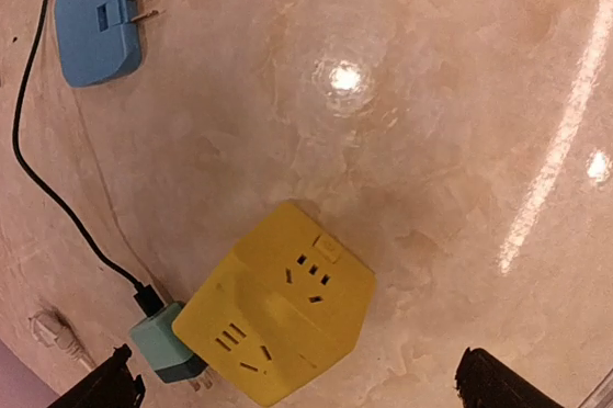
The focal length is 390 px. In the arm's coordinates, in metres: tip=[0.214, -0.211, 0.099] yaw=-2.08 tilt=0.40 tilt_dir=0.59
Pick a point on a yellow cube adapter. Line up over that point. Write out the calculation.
Yellow cube adapter: pixel (275, 315)
Going straight down, the gripper lands at: (364, 242)
Offset right in the picture ≈ -0.020 m
Offset up in the picture ≈ -0.007 m
Picture right, in the arm's axes = (cos(yaw), sin(yaw)) = (cos(-2.08), sin(-2.08)) = (-0.487, -0.873)
Picture up, in the arm's axes = (-sin(yaw), cos(yaw)) = (0.873, -0.487)
Move = offset right · picture right + offset up · picture up = -0.020 · (-0.487, -0.873) + (-0.007) · (0.873, -0.487) = (0.004, 0.021) m
Goal = tip + move = (0.214, -0.211) + (0.004, 0.021) = (0.218, -0.190) m
Distance to move = √(0.004² + 0.021²) = 0.021 m
Already lined up (within 0.02 m)? 0.021 ≥ 0.02, so no
